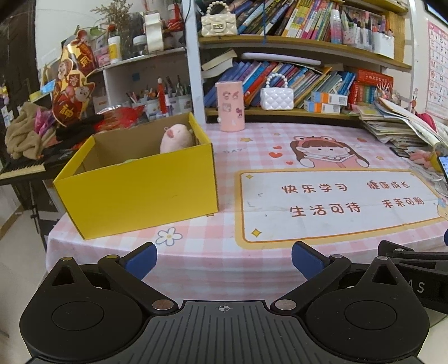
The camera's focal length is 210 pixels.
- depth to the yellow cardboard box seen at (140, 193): 0.276 meters
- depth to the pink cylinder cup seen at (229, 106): 0.608 meters
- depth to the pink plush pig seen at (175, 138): 0.382 meters
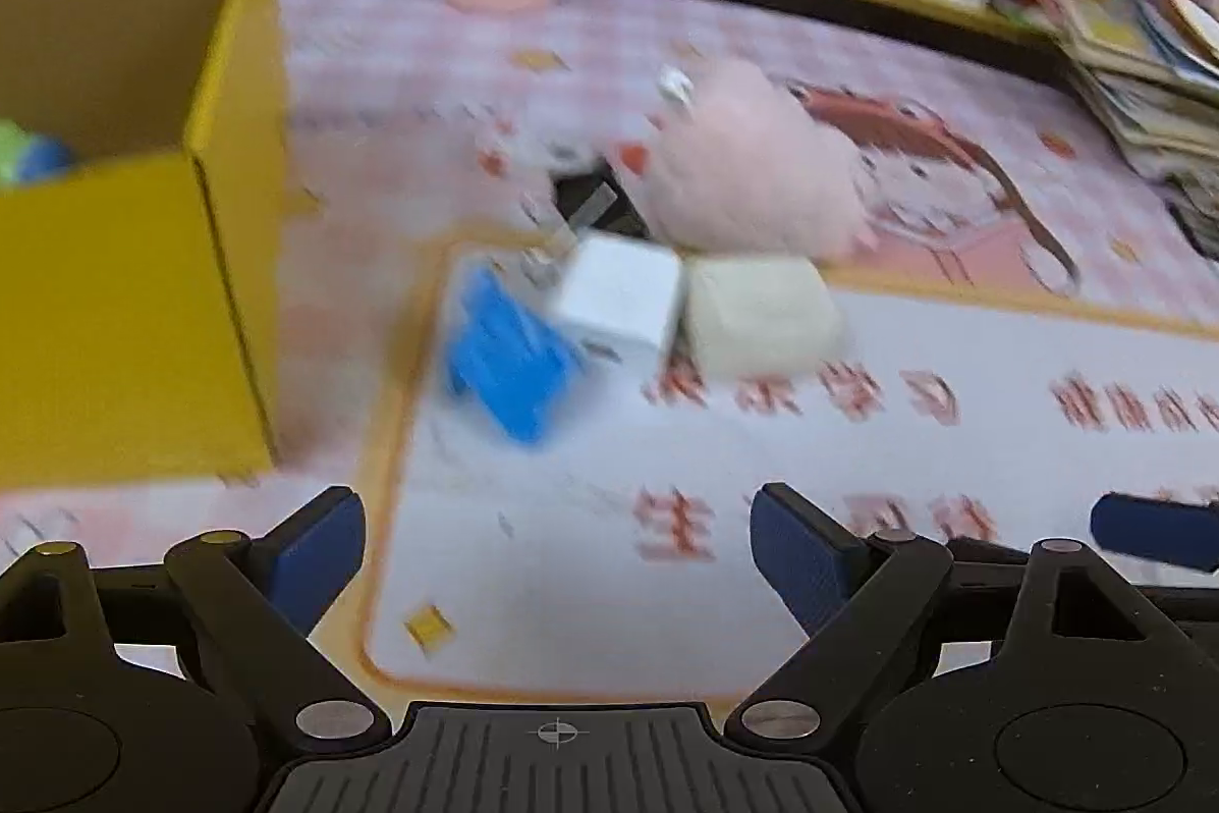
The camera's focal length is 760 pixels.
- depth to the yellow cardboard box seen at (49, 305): 0.162 meters
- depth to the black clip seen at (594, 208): 0.303 meters
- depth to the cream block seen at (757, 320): 0.269 meters
